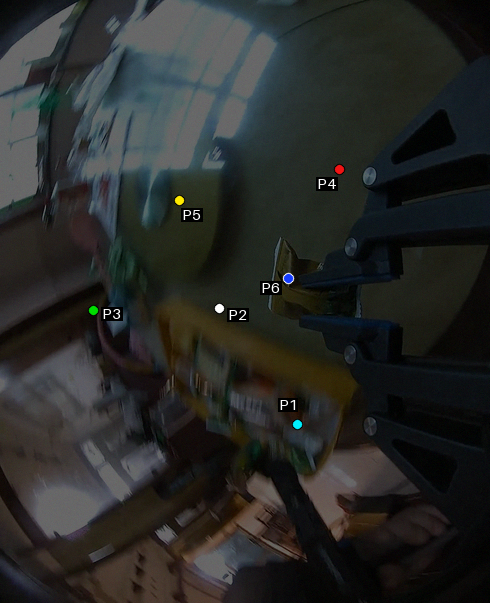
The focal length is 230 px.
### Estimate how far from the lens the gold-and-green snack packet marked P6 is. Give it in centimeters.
11.8

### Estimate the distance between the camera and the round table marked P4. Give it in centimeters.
16.7

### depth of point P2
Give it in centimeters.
33.6

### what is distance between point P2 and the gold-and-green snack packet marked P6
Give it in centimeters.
22.8

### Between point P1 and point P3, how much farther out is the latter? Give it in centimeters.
116.2

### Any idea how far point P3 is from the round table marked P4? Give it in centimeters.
173.3

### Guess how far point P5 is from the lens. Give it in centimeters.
29.0

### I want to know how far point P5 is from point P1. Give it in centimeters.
32.6

